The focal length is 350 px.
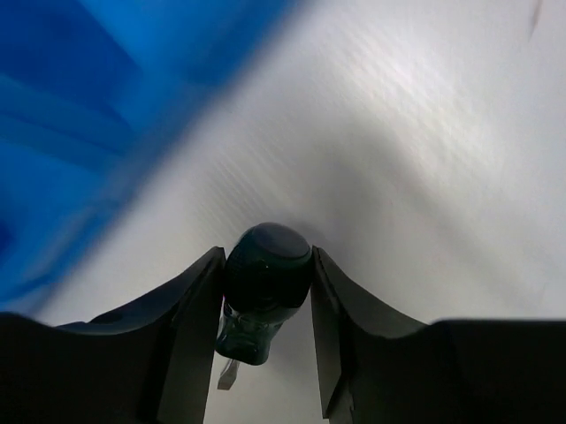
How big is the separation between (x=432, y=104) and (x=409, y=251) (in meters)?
0.074

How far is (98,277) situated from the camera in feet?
0.783

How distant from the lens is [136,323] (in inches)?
2.75

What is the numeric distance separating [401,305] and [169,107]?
6.79 inches

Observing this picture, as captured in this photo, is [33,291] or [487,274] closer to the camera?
[487,274]

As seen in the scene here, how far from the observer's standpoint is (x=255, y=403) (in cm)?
22.5

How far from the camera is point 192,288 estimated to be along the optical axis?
98 mm

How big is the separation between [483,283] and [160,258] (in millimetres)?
187

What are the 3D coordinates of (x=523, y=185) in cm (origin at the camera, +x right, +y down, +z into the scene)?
(11.4, -1.5, 16.3)

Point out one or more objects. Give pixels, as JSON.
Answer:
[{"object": "bin", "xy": [80, 106]}]

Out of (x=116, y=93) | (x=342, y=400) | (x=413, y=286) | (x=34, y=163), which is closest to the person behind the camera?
(x=342, y=400)

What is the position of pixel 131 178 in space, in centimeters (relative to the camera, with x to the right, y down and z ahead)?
(-9.5, -2.4, 21.6)

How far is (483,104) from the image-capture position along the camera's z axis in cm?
16.1

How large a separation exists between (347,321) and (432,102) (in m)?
0.134

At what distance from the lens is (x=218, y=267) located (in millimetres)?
125

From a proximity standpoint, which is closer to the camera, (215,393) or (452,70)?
(452,70)

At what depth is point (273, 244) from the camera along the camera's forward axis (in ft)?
0.411

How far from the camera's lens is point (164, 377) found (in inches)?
2.57
